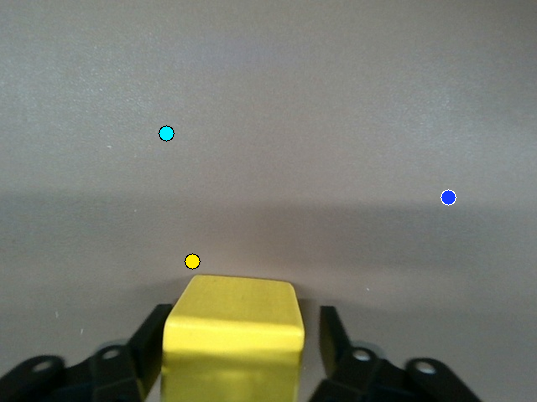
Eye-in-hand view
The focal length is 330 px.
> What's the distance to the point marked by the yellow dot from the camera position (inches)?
6.2 inches
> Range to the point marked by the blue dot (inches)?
6.1 inches
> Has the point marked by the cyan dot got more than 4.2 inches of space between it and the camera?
yes
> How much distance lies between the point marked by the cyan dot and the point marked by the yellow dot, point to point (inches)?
2.4 inches
